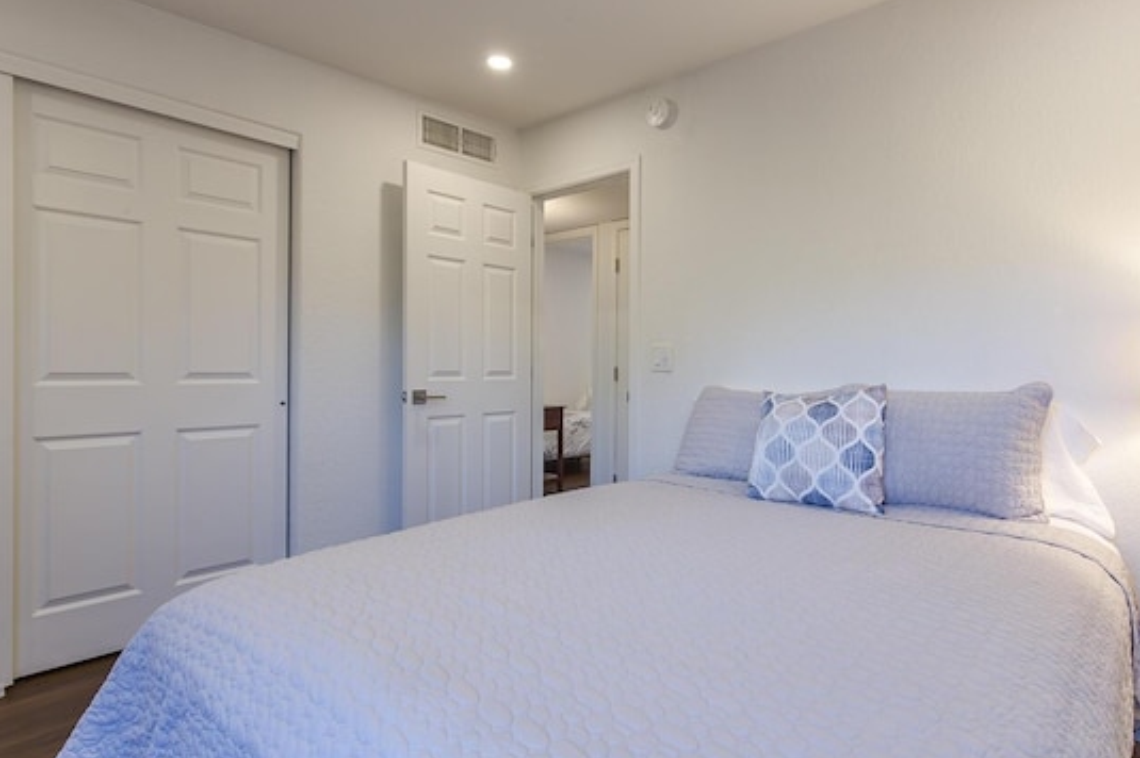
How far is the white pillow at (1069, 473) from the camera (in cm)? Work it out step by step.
Edges: (1057, 403), (1083, 529)
True size ≈ 37.0 cm
Apparent size = sqrt((1083 - 1057)^2 + (529 - 403)^2) = 129 px
Focal length ≈ 660 px
Distance = focal length * true size / apparent size = 660 * 37.0 / 129 = 189.3 cm
